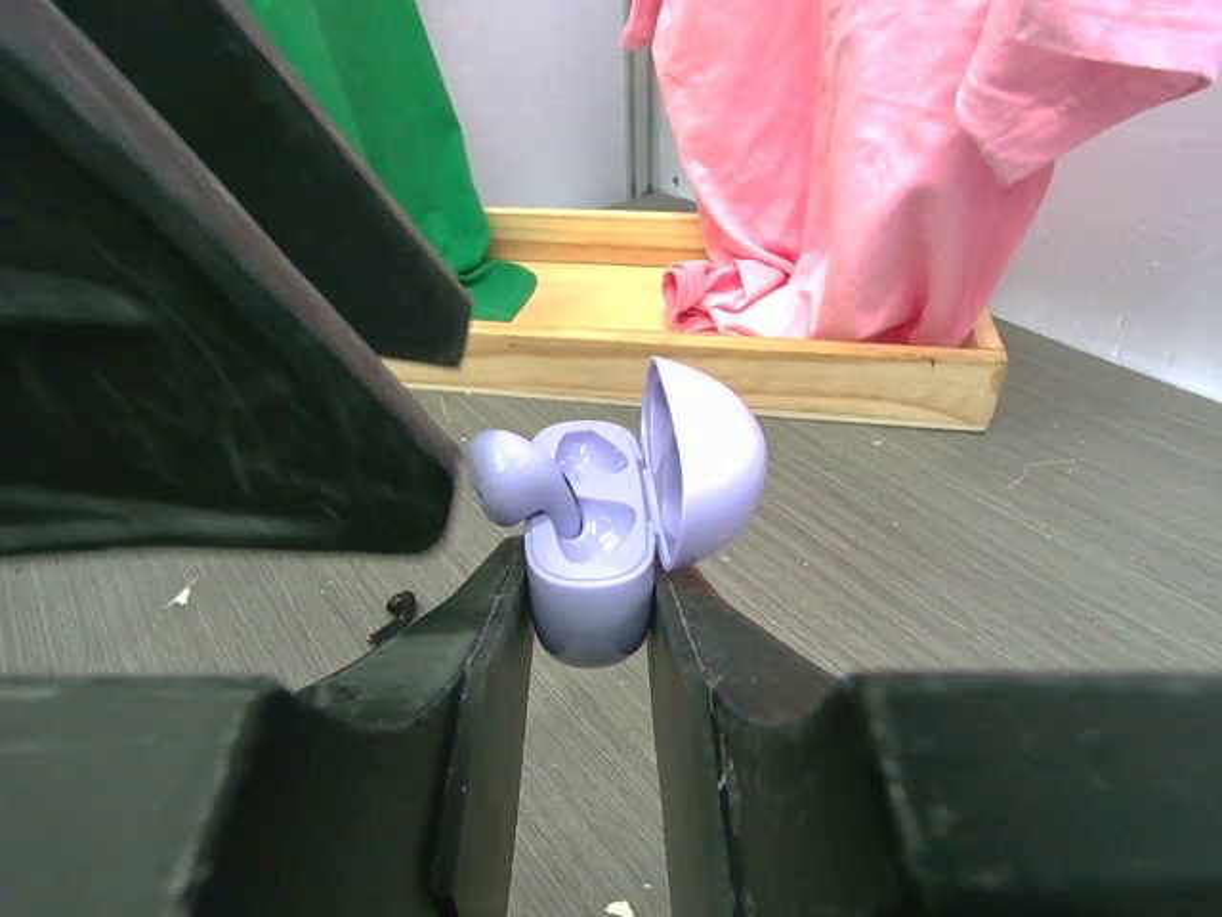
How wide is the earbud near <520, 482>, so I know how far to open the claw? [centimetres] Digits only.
1.6
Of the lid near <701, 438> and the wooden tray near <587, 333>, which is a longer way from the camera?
wooden tray
